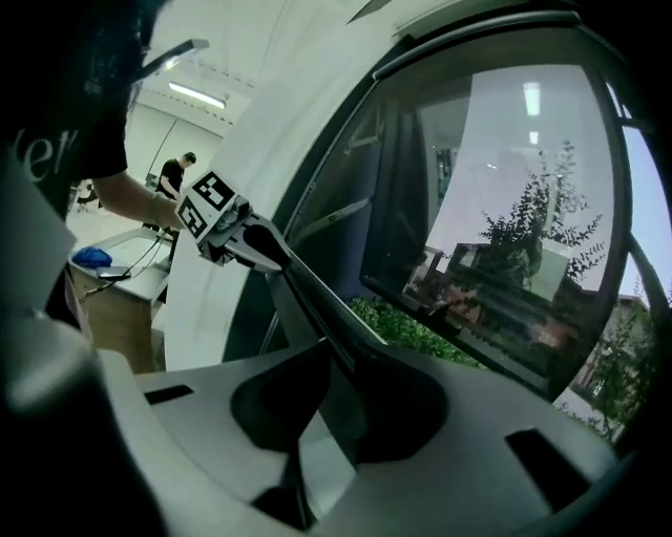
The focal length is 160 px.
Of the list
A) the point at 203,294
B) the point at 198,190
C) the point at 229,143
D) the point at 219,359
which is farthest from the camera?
the point at 219,359

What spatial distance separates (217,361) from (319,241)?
0.648m

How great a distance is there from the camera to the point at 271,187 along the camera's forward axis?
43.2cm

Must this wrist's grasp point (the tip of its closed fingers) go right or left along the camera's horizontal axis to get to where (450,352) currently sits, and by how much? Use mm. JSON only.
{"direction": "right", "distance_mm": 487}

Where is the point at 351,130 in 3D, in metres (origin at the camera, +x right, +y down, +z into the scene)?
(0.049, -0.425, 0.415)

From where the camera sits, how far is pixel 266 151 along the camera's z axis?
38.5 centimetres

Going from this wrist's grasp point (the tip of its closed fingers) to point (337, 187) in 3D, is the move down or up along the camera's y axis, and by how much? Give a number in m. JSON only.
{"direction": "up", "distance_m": 0.299}

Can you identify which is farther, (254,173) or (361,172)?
(361,172)

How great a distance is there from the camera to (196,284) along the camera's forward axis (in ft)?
1.316

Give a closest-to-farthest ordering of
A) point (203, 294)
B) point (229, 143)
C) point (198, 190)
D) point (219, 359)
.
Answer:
1. point (198, 190)
2. point (229, 143)
3. point (203, 294)
4. point (219, 359)

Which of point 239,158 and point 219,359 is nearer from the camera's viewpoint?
point 239,158

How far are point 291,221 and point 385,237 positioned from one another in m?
0.348

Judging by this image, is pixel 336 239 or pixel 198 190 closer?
pixel 198 190

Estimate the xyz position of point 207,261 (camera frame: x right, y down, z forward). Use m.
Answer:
(-0.386, -0.008, 0.402)

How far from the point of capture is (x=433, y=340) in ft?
2.064

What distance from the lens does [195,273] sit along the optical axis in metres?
0.391

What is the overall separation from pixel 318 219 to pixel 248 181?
0.776 ft

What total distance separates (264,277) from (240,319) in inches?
7.36

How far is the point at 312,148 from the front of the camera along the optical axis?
1.387ft

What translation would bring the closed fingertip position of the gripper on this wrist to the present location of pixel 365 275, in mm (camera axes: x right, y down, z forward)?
(124, -10, 504)

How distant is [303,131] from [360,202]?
30.3 cm

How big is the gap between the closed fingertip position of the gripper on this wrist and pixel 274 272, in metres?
0.169

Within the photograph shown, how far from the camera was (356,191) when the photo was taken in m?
0.510

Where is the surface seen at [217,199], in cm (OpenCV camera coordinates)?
(-16.9, -9.3, 18.8)

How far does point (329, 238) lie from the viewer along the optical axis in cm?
52.7

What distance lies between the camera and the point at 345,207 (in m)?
0.505

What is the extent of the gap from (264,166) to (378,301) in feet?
2.511
